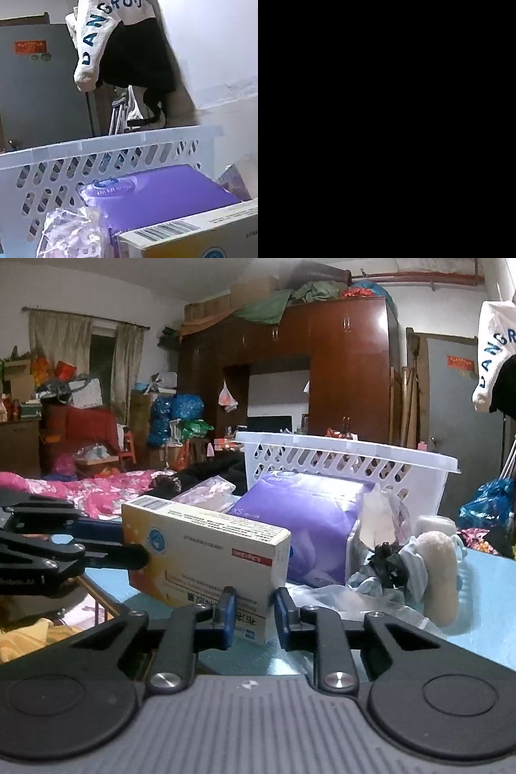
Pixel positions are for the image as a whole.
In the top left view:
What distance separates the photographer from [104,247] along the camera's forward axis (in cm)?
20.0

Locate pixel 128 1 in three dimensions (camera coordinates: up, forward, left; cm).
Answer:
(65.0, 171.5, 1.4)

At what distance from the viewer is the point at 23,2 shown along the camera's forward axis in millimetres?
3181

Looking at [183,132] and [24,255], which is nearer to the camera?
[24,255]

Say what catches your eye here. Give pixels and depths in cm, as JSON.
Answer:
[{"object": "white slotted basket", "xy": [88, 169], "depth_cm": 34.6}, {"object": "purple pack", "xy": [164, 198], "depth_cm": 28.0}]

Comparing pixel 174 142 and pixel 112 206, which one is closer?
pixel 112 206

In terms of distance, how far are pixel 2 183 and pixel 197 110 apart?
4.265ft

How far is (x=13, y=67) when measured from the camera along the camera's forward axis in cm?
285.8

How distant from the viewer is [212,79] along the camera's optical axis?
4.651 feet

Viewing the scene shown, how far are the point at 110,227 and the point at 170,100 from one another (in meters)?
1.538

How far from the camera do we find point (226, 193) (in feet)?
0.949

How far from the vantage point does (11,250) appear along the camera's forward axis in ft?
1.079

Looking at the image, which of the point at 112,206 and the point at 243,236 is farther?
the point at 112,206

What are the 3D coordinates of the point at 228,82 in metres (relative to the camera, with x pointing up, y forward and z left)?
(0.188, 1.328, -0.377)

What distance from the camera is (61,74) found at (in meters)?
3.017

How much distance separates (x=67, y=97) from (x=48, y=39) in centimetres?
54.7

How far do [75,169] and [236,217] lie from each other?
0.202 metres

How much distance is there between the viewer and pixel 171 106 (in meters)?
1.749
